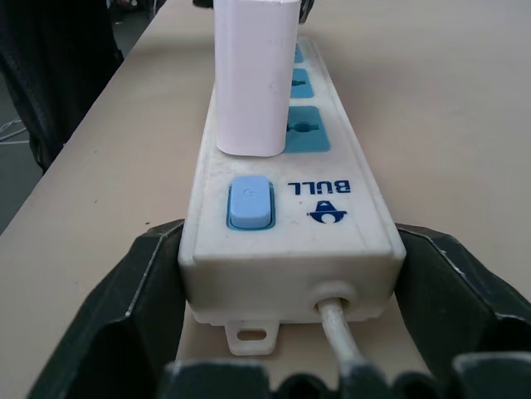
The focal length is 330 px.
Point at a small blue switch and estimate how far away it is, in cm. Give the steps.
Pixel: (250, 203)
Opposite edges: (229, 202), (270, 202)
Span in pixels = 270 - 229 = 41 px
True span ≈ 1.1 cm
Depth = focal length · true span / span in pixels = 330 · 1.1 / 41 = 8.9 cm
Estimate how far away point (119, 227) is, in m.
0.131
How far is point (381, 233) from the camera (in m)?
0.080
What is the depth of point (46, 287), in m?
0.110
